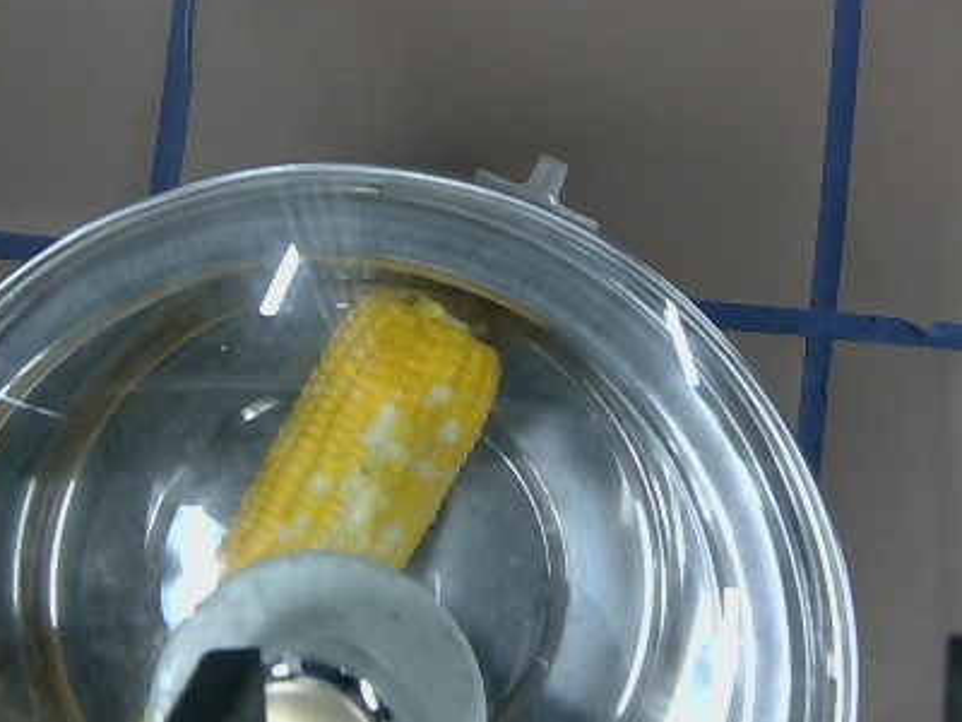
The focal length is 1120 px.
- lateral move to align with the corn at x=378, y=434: Left: 50 millimetres
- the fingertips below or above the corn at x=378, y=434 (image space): Below
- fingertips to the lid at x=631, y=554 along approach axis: 194 millimetres
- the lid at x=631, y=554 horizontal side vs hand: Right
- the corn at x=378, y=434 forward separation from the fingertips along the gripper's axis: 146 millimetres
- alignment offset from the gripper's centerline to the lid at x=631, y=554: Right: 25 millimetres, then down: 59 millimetres
